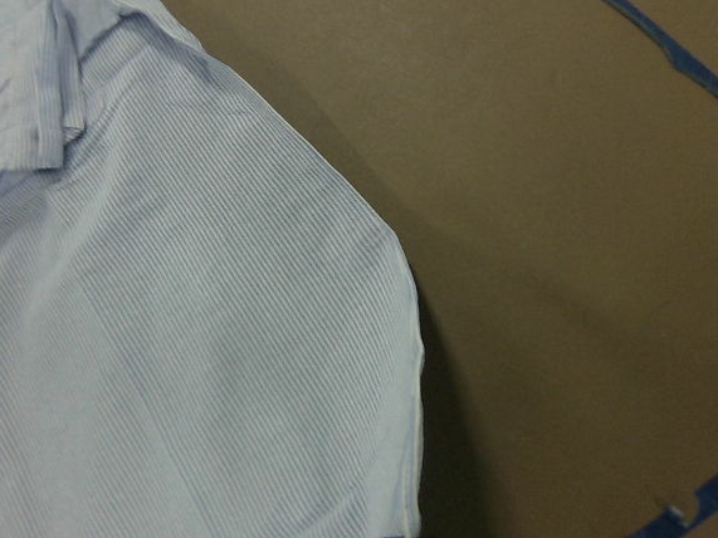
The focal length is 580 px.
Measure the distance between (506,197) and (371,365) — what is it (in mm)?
100

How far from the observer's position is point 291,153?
305mm

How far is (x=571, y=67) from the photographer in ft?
0.900

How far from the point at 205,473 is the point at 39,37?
0.293 m

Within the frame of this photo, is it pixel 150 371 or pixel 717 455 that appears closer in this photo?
pixel 717 455

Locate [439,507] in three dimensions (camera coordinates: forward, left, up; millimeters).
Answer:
(250, -34, -102)

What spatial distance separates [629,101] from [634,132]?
1.6cm

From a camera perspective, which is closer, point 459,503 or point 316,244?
point 459,503

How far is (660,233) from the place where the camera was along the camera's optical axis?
24.8 centimetres

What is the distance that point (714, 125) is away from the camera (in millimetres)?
251

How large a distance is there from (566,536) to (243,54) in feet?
0.955

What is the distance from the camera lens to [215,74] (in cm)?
33.0

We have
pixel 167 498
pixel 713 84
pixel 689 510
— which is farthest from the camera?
pixel 167 498

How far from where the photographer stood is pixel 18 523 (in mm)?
301

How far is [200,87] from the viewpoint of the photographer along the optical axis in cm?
33.2

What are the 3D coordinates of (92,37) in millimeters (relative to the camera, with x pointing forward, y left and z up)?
(361, 167, 145)

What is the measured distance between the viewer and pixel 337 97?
308 millimetres

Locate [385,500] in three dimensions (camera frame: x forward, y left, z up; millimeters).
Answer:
(205, -9, -81)

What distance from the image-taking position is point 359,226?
0.286 metres

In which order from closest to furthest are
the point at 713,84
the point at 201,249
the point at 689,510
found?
the point at 689,510 < the point at 713,84 < the point at 201,249

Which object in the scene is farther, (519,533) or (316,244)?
(316,244)

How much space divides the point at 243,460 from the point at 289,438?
2.5 cm

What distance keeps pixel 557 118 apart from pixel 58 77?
0.956 ft
